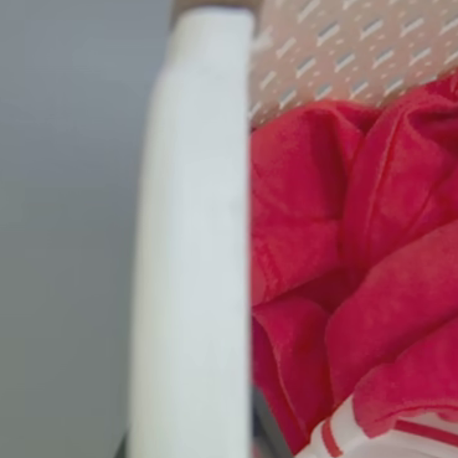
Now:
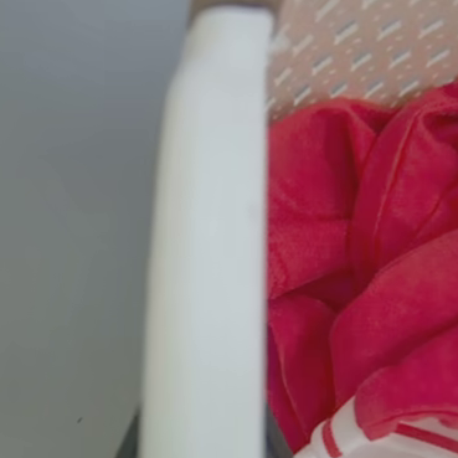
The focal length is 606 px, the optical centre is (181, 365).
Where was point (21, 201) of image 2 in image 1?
[10, 280]
